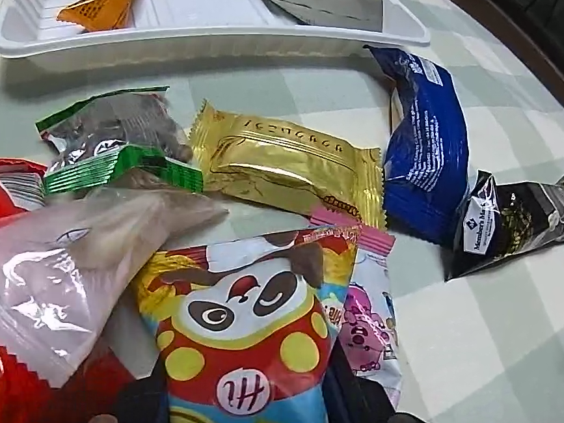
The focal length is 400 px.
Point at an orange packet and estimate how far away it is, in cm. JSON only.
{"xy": [106, 9], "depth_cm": 19.3}
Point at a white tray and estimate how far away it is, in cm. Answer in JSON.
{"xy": [192, 9], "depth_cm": 24.4}
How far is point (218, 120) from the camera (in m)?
0.17
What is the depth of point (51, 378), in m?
0.08
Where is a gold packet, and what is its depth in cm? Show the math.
Location: (283, 164)
Opposite edges: (190, 142), (382, 189)
Size in the image = √((382 − 190)² + (189 − 142)²) = 198 px
Physical size ≈ 8.8 cm
Depth = focal length × physical size ÷ size in the image = 400 × 8.8 ÷ 198 = 17.8 cm
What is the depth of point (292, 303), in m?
0.10
